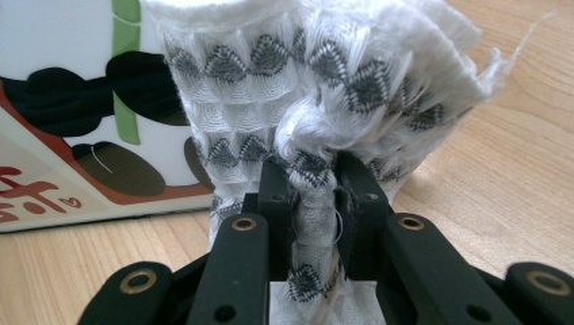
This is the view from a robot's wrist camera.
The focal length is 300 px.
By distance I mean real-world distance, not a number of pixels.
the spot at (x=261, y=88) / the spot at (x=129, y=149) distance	7cm
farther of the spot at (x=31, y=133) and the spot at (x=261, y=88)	the spot at (x=31, y=133)
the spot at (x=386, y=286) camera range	7cm
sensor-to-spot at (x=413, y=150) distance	9cm
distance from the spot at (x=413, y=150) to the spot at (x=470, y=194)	5cm
